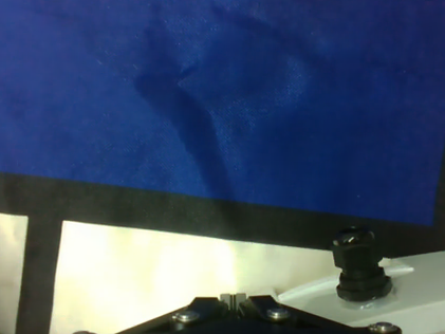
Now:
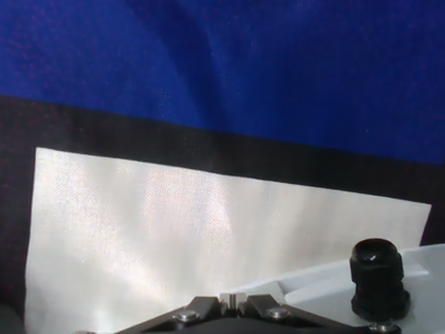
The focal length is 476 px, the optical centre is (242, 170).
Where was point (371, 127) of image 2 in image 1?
[362, 193]
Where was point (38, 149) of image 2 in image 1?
[65, 222]
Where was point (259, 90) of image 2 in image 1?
[259, 163]
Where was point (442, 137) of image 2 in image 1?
[429, 200]
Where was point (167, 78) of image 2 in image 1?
[178, 156]
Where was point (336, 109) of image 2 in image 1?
[329, 177]
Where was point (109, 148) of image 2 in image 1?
[127, 219]
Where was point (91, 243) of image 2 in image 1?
[109, 309]
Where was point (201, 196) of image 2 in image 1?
[210, 260]
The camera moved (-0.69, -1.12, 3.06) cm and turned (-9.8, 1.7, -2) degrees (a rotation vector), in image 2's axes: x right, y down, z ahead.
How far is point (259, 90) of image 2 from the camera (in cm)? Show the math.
Same point in image 1: (259, 163)
Lens distortion: small
Corrected for the turn = (259, 163) rotated by (9.8, -1.7, 2) degrees = (247, 81)
Disparity in x = 247 − 259 = -12 px
Pixels from centre = 247 − 242 = 5 px
Depth = (focal length × move right − pixels from centre × move ahead) ÷ disparity = (476 × (-0.69) − 5 × 3.06) ÷ (-12) = (-328.44 − 15.3) ÷ (-12) = -343.74 ÷ (-12) = 28.6 cm
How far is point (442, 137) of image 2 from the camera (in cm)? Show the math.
Same point in image 1: (429, 200)
Lens distortion: small
Corrected for the turn = (429, 200) rotated by (9.8, -1.7, 2) degrees = (414, 125)
Disparity in x = 414 − 442 = -28 px
Pixels from centre = 414 − 242 = 172 px
Depth = (focal length × move right − pixels from centre × move ahead) ÷ disparity = (476 × (-0.69) − 172 × 3.06) ÷ (-28) = (-328.44 − 526.32) ÷ (-28) = -854.76 ÷ (-28) = 30.5 cm
